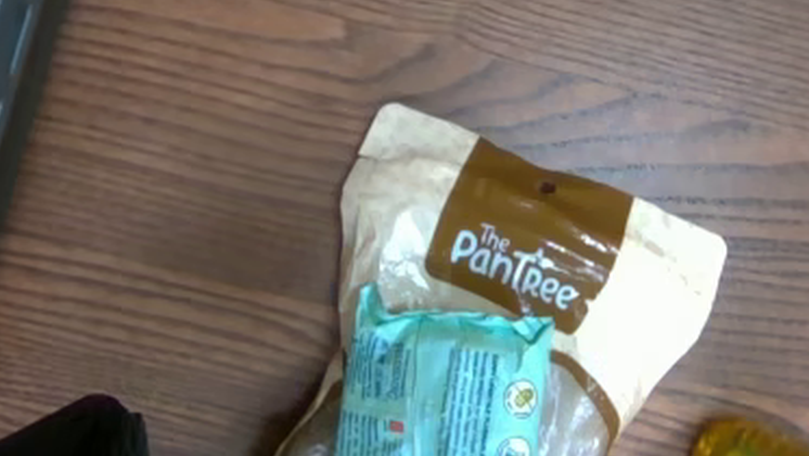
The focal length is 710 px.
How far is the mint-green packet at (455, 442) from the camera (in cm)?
24.9
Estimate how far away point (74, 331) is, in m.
0.29
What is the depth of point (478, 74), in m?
0.31
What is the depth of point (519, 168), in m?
0.29
